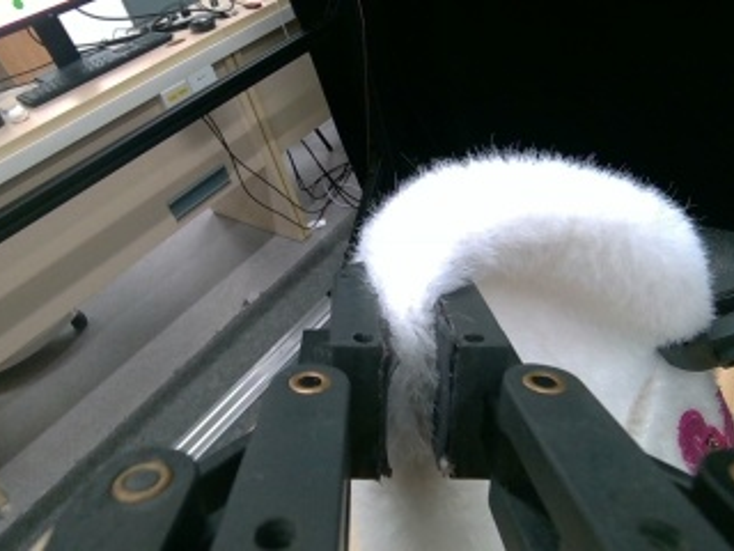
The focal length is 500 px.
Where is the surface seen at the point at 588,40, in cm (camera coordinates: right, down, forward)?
(48.3, -51.4, 110.0)

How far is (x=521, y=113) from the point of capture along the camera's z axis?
1337 millimetres

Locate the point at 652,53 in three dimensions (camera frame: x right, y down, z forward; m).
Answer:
(0.590, -0.459, 1.047)

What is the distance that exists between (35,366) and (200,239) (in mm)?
712

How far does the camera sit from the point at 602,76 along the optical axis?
114.4cm

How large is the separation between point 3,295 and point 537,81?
54.47 inches

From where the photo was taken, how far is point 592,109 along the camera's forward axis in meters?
1.211

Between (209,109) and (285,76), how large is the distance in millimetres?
594

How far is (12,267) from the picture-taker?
1.118 m

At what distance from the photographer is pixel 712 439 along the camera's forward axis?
0.716ft

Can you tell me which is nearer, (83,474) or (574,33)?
(574,33)

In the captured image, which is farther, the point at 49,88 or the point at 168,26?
the point at 168,26

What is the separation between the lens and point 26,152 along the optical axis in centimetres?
104.3

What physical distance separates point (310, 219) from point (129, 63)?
30.49 inches

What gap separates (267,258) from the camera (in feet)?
5.681

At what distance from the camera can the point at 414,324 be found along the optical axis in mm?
95

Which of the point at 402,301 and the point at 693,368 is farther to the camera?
the point at 693,368

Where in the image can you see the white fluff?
[526,230]
